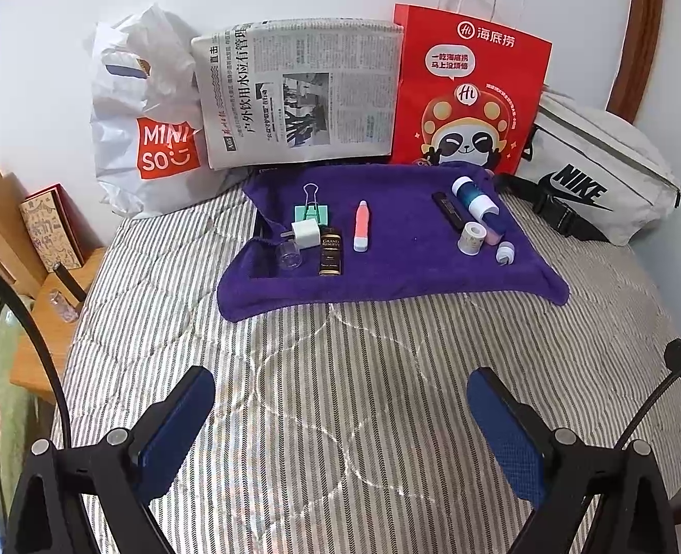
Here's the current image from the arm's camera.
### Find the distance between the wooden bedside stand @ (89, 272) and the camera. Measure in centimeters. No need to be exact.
56 cm from the camera.

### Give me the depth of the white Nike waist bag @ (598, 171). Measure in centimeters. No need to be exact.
Estimated at 36 cm.

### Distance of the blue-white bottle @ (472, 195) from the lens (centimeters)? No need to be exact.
It's 40 cm away.

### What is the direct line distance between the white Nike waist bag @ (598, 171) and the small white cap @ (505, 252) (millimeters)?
My estimate is 254 mm.

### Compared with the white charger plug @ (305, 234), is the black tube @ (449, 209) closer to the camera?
nope

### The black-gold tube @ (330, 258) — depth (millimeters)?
345 mm or so.

